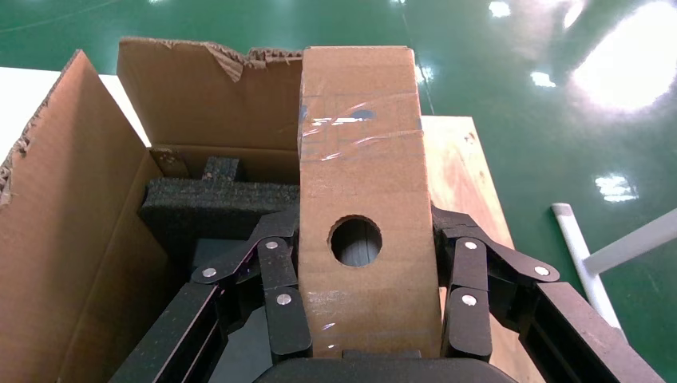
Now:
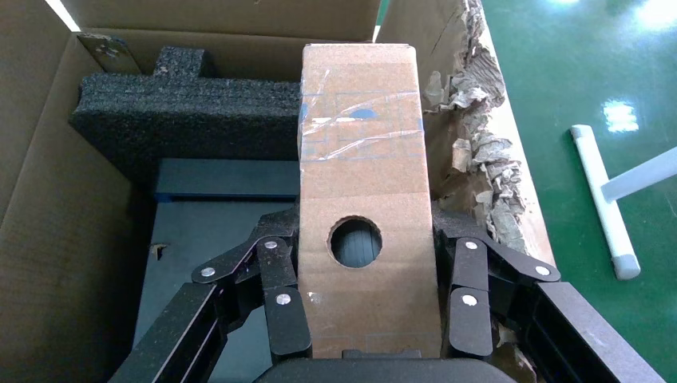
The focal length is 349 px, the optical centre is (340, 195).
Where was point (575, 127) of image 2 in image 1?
[555, 205]
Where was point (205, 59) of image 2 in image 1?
[239, 168]
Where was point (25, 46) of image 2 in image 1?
[121, 163]
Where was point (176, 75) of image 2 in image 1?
[217, 179]
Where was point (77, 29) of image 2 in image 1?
[150, 145]
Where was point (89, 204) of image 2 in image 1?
[140, 275]
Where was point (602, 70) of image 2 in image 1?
[577, 154]
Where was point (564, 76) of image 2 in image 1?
[543, 158]
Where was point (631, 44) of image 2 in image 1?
[600, 132]
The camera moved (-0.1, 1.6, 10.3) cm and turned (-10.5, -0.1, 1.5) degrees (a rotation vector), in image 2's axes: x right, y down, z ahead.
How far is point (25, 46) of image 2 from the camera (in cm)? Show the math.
Same point in image 1: (121, 163)
Lens distortion: small
Without the rotation = (121, 163) rotated by (10.5, 0.1, -1.5) degrees = (113, 103)
Disparity in x = 113 - 25 = 88 px
Pixels from centre = 113 - 340 = -227 px
Depth = (focal length · move right - pixels from centre · move ahead) / disparity = (349 · (-0.1) - (-227) · 10.3) / 88 = (-34.9 - (-2338.1)) / 88 = 2303.2 / 88 = 26.2 cm
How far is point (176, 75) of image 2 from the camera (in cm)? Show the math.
Same point in image 1: (217, 179)
Lens distortion: small
Without the rotation = (217, 179) rotated by (10.5, 0.1, -1.5) degrees = (213, 117)
Disparity in y = 117 - 75 = 42 px
Pixels from centre = 117 - 195 = -78 px
Depth = (focal length · move down - pixels from centre · move ahead) / disparity = (349 · 1.6 - (-78) · 10.3) / 42 = (558.4 - (-803.4)) / 42 = 1361.8 / 42 = 32.4 cm
